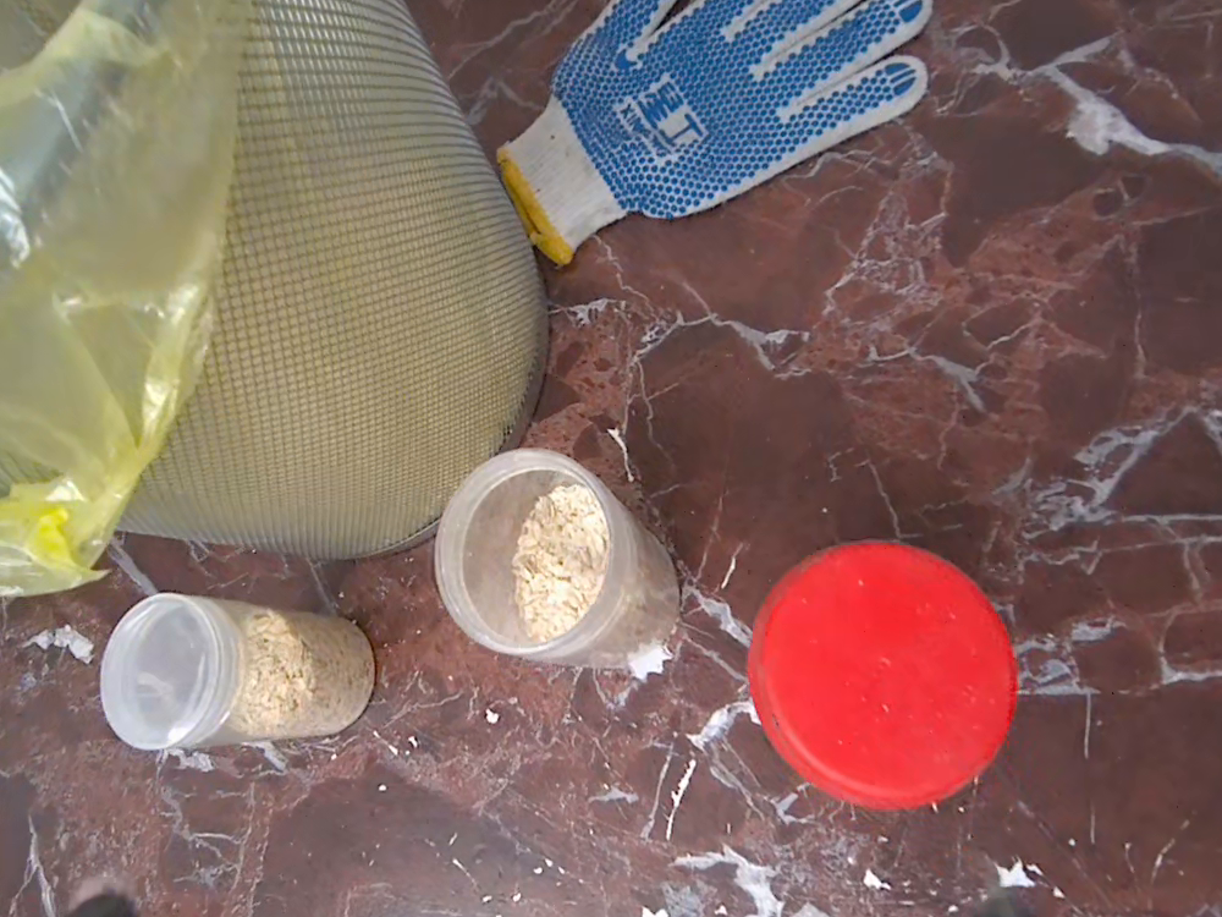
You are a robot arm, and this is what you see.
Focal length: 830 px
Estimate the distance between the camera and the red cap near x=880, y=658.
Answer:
22.2 centimeters
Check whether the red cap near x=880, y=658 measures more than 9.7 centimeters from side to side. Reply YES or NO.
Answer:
NO
